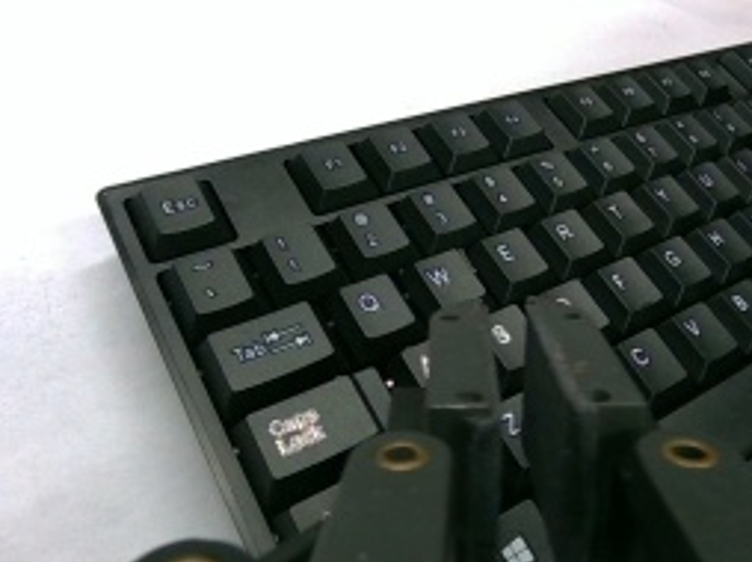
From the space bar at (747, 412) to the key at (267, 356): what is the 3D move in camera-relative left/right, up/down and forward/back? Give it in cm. Left 10.5 centimetres, up 1.5 centimetres, back 2.1 centimetres.
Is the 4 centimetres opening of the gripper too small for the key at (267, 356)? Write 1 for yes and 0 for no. 0
